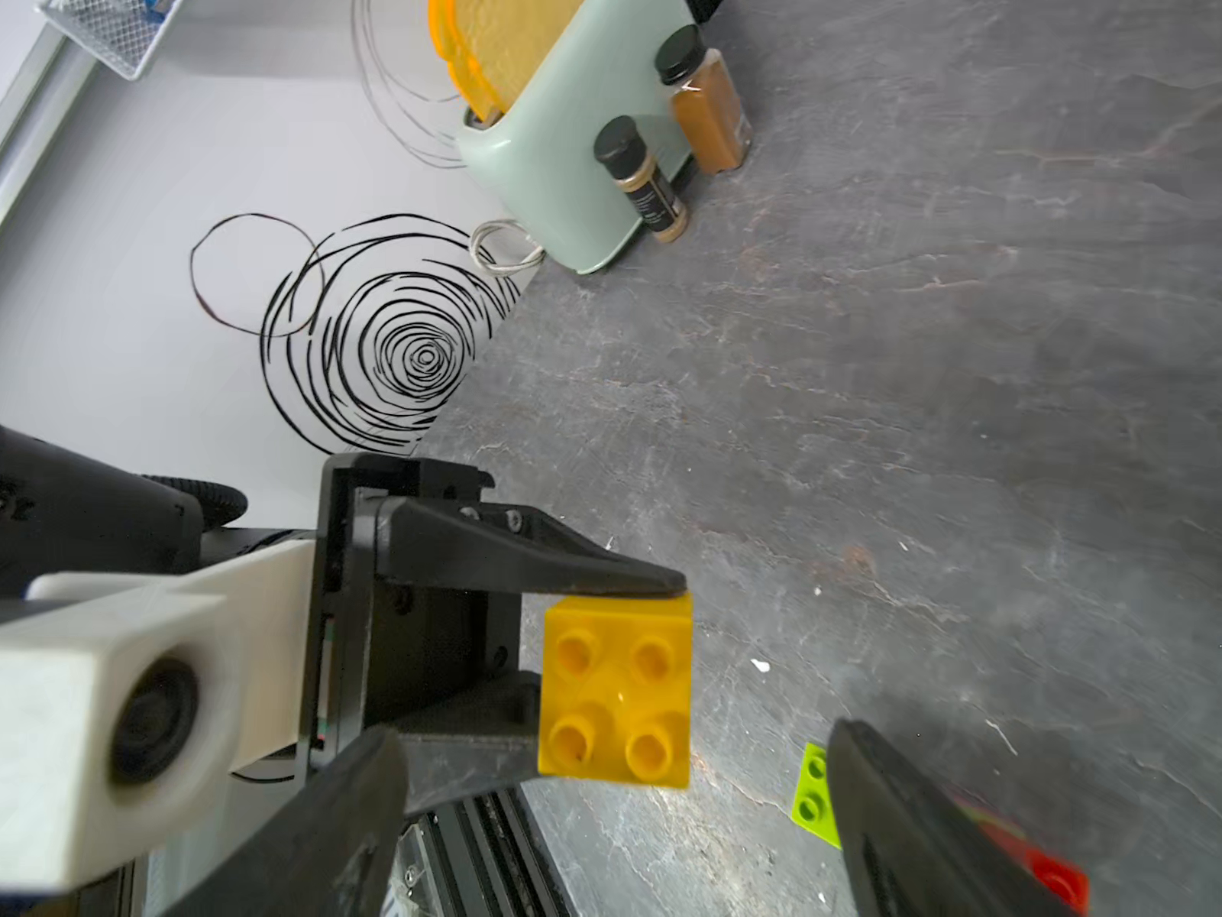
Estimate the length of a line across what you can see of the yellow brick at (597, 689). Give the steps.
Actual size ≈ 3.2 cm
Opposite edges: (542, 688), (690, 691)
Size in pixels = √((690 − 542)² + (691 − 688)²) = 148 px
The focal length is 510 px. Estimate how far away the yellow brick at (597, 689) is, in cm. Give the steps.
Depth = focal length × actual size ÷ size in pixels = 510 × 3.2 ÷ 148 = 11.0 cm
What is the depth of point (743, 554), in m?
0.342
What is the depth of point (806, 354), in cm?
36.8
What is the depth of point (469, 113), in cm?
47.2
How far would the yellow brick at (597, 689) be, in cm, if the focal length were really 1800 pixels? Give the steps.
Depth = focal length × actual size ÷ size in pixels = 1800 × 3.2 ÷ 148 = 38.9 cm
